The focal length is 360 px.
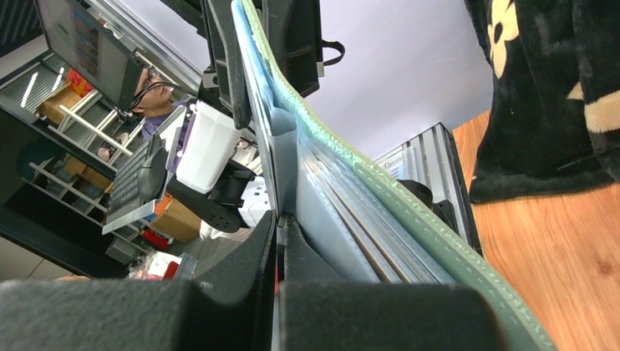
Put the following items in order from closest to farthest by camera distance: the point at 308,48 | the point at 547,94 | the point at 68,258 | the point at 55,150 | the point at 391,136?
the point at 308,48, the point at 547,94, the point at 391,136, the point at 68,258, the point at 55,150

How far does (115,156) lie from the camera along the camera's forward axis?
4.00 m

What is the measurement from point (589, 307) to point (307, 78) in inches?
14.42

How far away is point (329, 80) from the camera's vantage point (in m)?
0.70

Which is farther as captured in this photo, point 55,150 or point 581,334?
point 55,150

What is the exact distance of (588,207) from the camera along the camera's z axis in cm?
42.4

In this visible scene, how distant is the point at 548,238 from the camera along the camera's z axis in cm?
43.6

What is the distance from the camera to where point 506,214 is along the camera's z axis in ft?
1.63

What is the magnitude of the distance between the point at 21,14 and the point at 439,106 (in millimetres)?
4524

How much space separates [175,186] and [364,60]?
0.41 meters

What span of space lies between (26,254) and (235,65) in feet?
13.96

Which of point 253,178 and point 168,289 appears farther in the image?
point 253,178

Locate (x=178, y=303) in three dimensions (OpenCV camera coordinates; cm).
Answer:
(-1.2, 1.2, 3.3)

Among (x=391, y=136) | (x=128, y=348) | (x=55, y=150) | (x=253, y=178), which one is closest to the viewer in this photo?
(x=128, y=348)

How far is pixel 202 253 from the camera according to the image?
3668mm

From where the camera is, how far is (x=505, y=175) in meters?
0.52

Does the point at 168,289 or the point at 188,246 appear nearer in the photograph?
the point at 168,289

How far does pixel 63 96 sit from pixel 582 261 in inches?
184.53

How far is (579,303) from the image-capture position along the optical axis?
1.224ft

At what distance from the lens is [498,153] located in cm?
52.1

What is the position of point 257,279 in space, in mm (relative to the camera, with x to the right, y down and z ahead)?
(-12, 23, 80)

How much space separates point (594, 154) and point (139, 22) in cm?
73.7

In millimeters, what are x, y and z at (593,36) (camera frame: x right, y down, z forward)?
(279, -137, 362)
